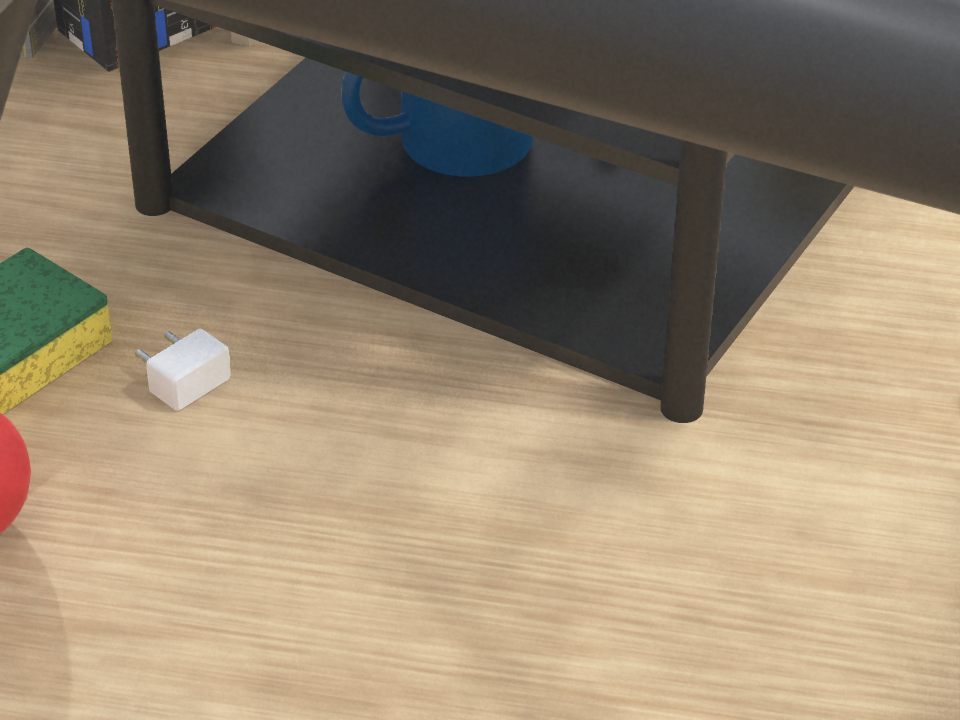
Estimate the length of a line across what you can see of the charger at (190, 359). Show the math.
Real size ≈ 4.0 cm
Opposite edges: (149, 385), (220, 342)
Size in the image = √((220 - 149)² + (385 - 342)²) = 83 px
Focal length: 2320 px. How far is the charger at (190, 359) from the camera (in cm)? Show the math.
Depth = focal length × real size / size in the image = 2320 × 4.0 / 83 = 111.8 cm
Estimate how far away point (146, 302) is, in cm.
119.9
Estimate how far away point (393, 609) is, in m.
1.039
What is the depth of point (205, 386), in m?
1.141
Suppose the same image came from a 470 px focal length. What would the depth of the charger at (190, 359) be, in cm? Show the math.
Depth = focal length × real size / size in the image = 470 × 4.0 / 83 = 22.7 cm
